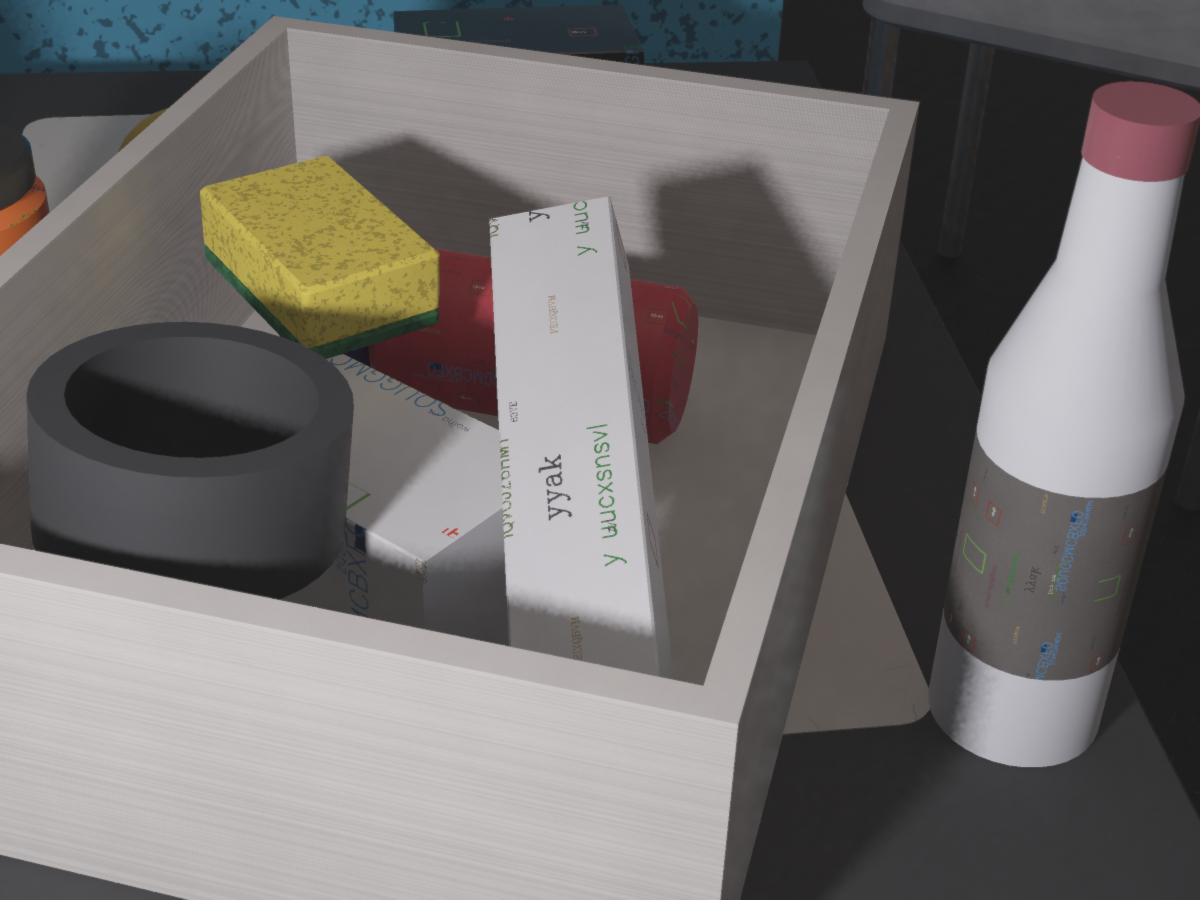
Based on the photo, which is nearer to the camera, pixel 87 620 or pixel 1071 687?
pixel 87 620

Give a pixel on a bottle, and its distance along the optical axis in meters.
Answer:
(1070,453), 0.533 meters

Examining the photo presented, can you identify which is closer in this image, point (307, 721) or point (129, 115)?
point (307, 721)

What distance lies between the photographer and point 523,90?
0.799 meters

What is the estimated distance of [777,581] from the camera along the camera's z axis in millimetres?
495

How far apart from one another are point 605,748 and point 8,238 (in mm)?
329

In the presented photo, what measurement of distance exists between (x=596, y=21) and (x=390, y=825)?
56.1 centimetres

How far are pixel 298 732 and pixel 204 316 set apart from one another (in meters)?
0.331

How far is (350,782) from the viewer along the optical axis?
1.637 feet

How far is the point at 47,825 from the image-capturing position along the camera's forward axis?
54.7cm

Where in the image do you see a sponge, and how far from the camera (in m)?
(320, 257), 0.657 m

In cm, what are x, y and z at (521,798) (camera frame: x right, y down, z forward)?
(-2.1, 9.5, 48.4)

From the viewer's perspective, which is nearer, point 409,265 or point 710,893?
point 710,893

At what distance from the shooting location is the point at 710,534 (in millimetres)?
703

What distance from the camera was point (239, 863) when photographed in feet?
1.747

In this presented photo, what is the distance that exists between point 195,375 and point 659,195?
0.294 metres

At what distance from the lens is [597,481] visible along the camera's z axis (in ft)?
1.825

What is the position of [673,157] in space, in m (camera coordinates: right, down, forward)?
(0.033, -0.132, 0.799)

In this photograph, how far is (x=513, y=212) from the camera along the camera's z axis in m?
0.836
